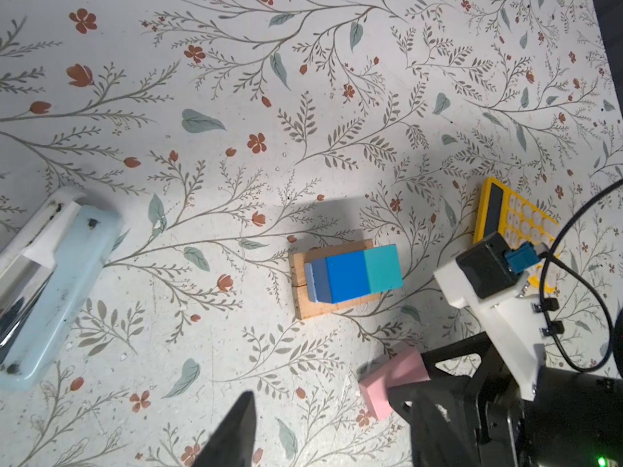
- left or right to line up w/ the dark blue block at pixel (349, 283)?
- From the hand's current position, the dark blue block at pixel (349, 283) is to the right.
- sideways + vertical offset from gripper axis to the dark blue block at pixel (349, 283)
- The sideways and vertical offset from the gripper's axis to the dark blue block at pixel (349, 283) is 0.014 m to the right and 0.047 m down.
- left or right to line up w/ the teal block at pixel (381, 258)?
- From the hand's current position, the teal block at pixel (381, 258) is to the right.
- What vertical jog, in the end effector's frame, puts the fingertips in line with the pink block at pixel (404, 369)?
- The up/down move of the end effector in its own frame that lines it up with the pink block at pixel (404, 369) is 0.142 m down.
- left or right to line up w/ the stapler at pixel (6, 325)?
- From the hand's current position, the stapler at pixel (6, 325) is to the left.
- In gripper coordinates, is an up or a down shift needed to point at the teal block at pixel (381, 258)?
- In the tool frame, the vertical direction toward the teal block at pixel (381, 258) is down.
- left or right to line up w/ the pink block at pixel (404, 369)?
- From the hand's current position, the pink block at pixel (404, 369) is to the right.
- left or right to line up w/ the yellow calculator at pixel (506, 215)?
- From the hand's current position, the yellow calculator at pixel (506, 215) is to the right.
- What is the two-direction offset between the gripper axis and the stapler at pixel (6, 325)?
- To line the gripper up with the stapler at pixel (6, 325) in its own frame, it should move 0.176 m to the left and 0.037 m down.
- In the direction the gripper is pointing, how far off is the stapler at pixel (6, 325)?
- Measured along the approach axis, the fingertips are short of the stapler at pixel (6, 325) by 0.075 m.
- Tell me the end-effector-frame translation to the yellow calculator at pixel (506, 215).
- The TCP reaches the yellow calculator at pixel (506, 215) after a tool-frame translation of 0.198 m to the right, 0.065 m down and 0.263 m forward.
